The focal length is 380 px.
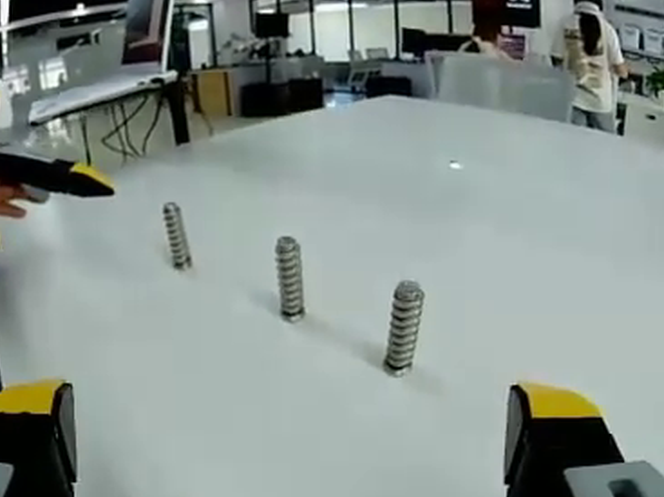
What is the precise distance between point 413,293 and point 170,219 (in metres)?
0.20

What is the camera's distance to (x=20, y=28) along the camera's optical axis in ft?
10.89

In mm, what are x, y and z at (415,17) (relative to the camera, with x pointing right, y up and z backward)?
(1297, 3253, -4697)

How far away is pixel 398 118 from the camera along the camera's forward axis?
0.89 meters

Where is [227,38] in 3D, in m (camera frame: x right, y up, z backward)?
(-1.439, 3.023, -4.790)

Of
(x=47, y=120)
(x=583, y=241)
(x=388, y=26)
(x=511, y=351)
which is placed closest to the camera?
(x=511, y=351)

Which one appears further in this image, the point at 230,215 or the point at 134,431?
the point at 230,215

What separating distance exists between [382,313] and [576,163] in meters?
0.55

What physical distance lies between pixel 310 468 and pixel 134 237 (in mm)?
304

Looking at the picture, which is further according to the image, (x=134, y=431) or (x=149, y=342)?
(x=149, y=342)

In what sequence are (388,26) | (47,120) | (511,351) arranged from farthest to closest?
1. (388,26)
2. (47,120)
3. (511,351)

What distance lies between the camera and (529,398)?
91 mm

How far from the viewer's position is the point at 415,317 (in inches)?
7.58

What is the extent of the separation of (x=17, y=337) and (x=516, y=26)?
12.167ft

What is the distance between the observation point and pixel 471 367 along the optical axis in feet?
0.69

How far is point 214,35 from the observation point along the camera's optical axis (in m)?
4.73

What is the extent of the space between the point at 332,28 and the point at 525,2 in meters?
3.21

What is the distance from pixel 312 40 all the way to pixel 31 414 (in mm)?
5890

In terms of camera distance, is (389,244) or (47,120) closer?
(389,244)

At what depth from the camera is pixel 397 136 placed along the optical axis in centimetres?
72.0

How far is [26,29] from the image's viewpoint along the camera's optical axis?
3383mm

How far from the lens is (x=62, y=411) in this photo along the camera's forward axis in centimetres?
7.7

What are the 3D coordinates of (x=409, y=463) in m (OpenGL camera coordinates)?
(0.039, -0.100, -0.157)
